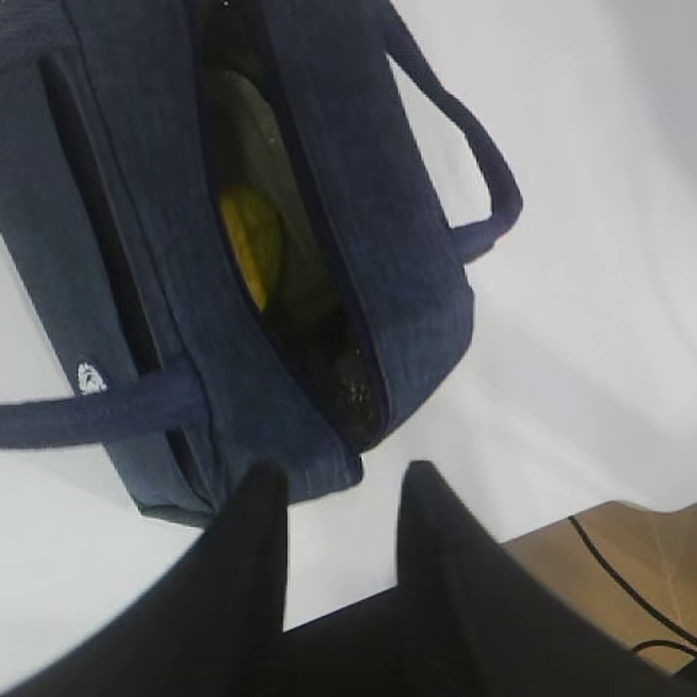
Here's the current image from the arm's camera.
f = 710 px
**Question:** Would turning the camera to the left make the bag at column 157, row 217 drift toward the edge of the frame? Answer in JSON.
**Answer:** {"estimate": "no"}

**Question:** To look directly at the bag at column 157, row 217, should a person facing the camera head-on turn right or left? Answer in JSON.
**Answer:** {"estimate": "right"}

